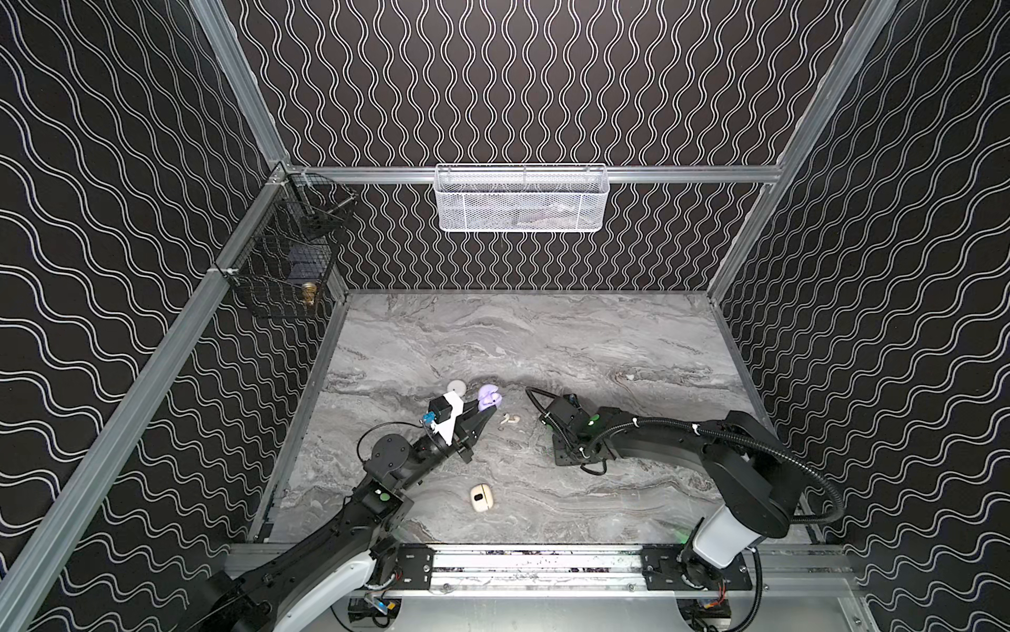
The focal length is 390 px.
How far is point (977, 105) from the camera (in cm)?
55.1
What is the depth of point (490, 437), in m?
0.930
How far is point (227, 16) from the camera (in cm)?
72.5
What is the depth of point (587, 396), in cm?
100.0
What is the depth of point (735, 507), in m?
0.482
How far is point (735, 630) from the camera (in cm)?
69.1
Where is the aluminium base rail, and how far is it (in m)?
(460, 571), 0.770 m
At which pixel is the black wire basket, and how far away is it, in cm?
(286, 252), 94.6 cm
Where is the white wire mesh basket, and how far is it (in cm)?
(507, 198), 103.9 cm
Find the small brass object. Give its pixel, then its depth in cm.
(307, 288), 83.2 cm
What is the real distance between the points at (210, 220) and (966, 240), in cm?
121.3
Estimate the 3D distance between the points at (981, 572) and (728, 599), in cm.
35.1
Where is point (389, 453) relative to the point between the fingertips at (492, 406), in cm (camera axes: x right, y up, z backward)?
-14.9, -4.5, 13.5
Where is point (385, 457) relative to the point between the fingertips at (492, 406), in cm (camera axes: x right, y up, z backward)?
-15.3, -5.1, 13.8
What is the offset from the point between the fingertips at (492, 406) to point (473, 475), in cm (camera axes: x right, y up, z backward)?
-4.8, -18.2, -15.2
